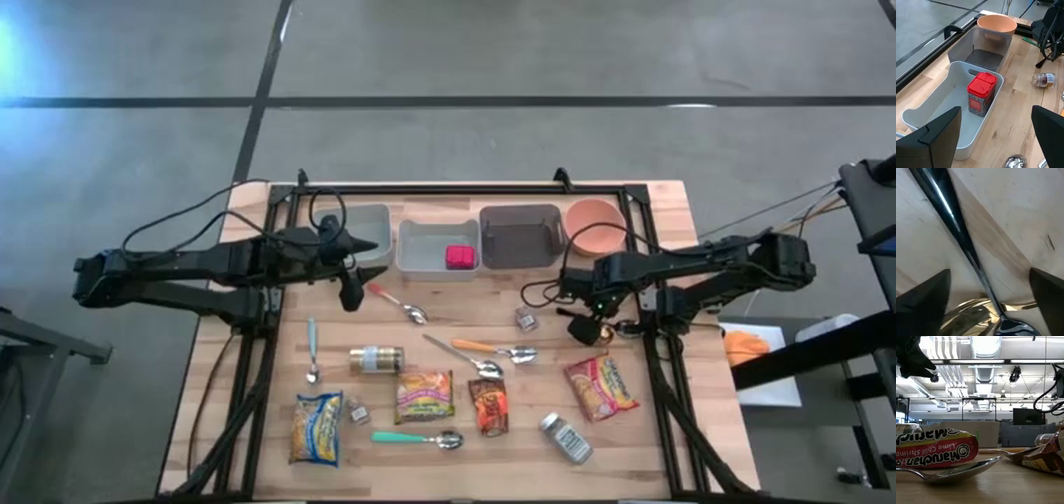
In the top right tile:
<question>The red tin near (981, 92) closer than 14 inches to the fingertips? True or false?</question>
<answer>True.</answer>
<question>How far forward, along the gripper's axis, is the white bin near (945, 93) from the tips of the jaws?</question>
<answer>About 10 inches, forward only.</answer>
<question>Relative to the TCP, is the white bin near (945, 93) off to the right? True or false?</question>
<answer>False.</answer>
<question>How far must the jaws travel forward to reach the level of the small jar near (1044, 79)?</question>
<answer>Approximately 12 inches.</answer>
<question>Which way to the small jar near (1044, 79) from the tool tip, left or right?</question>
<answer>right</answer>
